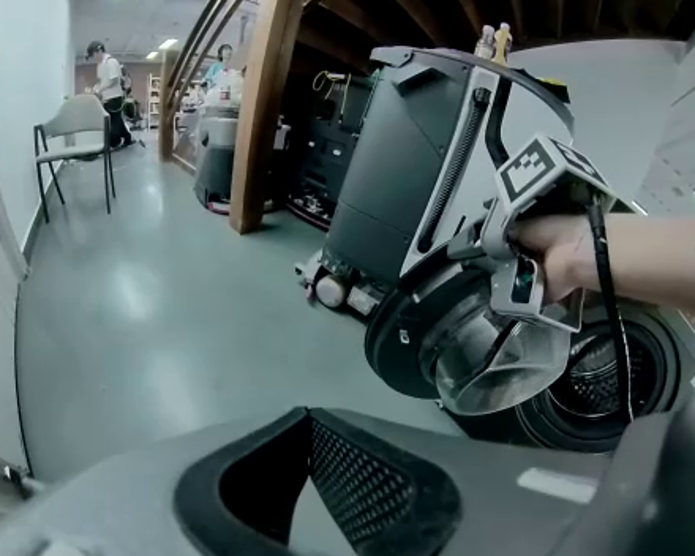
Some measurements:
Prompt: If I'm looking through this camera, how far away is the spot at pixel (x=307, y=267)? Answer in centimeters.
Response: 108.7 centimetres

Prompt: Now determine: the spot at pixel (x=330, y=231) or the spot at pixel (x=228, y=161), which is farther from the camera?
Response: the spot at pixel (x=228, y=161)

Prompt: Find the distance between the spot at pixel (x=196, y=130) and the camera. Answer in centimeters.
Response: 128.2 centimetres

Prompt: How far does the camera sit from the spot at pixel (x=214, y=199)? Answer in centimeters.
Response: 142.9 centimetres

Prompt: Please tell me the depth of the spot at pixel (x=272, y=130) as seen from the camera. Answer in centimeters.
Response: 109.9 centimetres

Prompt: Checking: how far is the spot at pixel (x=384, y=499) from my camera right now? Answer in centimeters.
Response: 5.9 centimetres

Prompt: distance from the spot at pixel (x=196, y=130) to the spot at pixel (x=330, y=231)? Answer in centimeters.
Response: 127.3 centimetres

